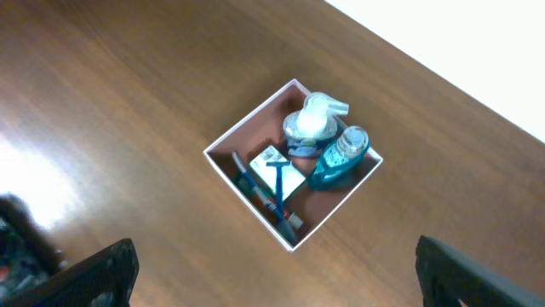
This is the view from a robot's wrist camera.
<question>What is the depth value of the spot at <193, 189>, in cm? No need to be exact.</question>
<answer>49</answer>
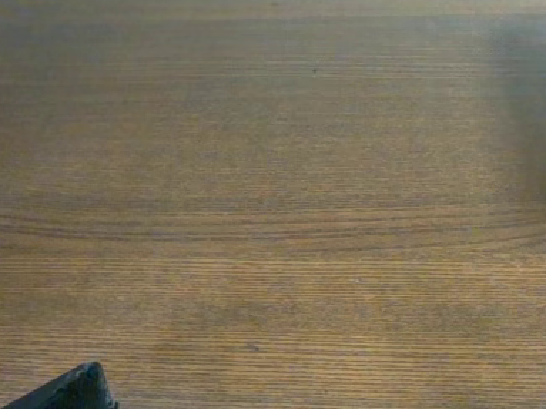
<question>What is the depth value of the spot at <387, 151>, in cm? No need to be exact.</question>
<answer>31</answer>
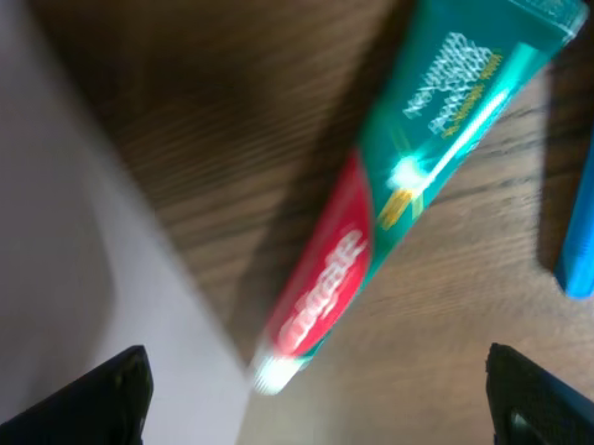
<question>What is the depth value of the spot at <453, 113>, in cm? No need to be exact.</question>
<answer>10</answer>
